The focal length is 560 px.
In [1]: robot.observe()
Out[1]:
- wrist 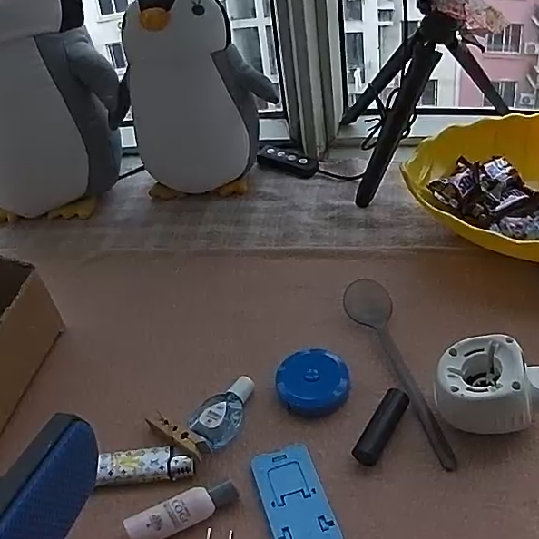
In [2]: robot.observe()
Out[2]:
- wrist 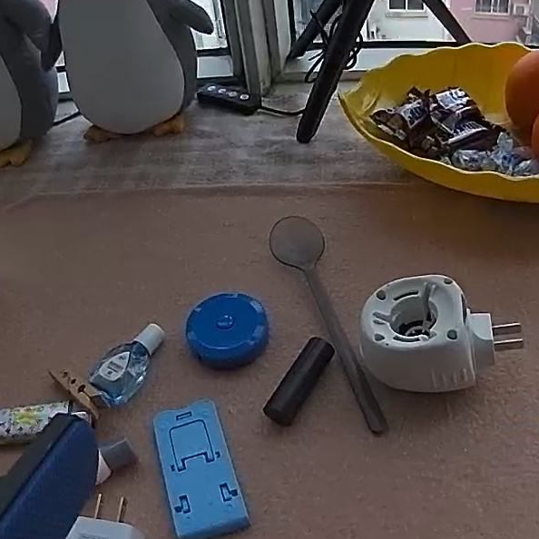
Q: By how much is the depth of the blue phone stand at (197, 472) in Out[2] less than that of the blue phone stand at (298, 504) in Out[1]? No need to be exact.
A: 4 cm
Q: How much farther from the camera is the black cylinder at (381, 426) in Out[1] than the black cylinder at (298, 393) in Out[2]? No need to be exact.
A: 4 cm
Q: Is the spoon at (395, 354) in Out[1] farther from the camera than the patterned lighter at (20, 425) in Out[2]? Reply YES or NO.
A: YES
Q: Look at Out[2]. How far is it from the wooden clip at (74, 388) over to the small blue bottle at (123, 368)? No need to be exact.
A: About 3 cm
